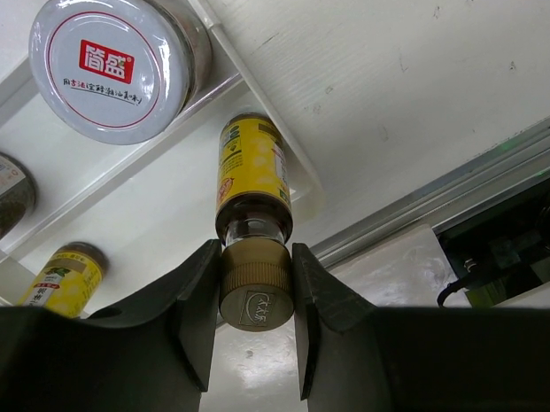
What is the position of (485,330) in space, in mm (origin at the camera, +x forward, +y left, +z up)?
(32, -20, -12)

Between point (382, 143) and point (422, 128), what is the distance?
30 millimetres

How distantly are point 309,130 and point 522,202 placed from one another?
18.2 centimetres

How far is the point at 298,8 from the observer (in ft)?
0.71

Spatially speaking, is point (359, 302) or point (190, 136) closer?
point (359, 302)

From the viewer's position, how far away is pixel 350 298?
0.09 metres

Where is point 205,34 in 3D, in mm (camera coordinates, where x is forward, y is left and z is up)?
(204, 41, 101)

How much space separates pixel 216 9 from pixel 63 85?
116 mm

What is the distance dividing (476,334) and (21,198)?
29.6 cm

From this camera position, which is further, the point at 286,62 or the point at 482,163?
the point at 482,163

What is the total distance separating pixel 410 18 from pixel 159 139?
185mm

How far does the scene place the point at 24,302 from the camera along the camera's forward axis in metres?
0.23

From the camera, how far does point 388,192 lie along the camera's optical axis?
11.01 inches

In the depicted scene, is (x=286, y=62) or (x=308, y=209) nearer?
(x=286, y=62)

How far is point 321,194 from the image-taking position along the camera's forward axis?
272 mm

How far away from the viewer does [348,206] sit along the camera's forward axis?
0.28 m

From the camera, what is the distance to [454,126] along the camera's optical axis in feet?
0.83

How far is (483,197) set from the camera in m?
0.28

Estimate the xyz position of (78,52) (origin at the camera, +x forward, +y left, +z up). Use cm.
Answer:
(13.5, 7.7, 6.0)

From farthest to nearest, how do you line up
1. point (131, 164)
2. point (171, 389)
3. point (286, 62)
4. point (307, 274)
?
point (131, 164) → point (286, 62) → point (307, 274) → point (171, 389)

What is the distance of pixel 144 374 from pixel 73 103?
12.6 cm

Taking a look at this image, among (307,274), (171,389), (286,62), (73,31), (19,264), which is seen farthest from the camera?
(19,264)

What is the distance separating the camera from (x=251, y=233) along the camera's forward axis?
14.1 centimetres
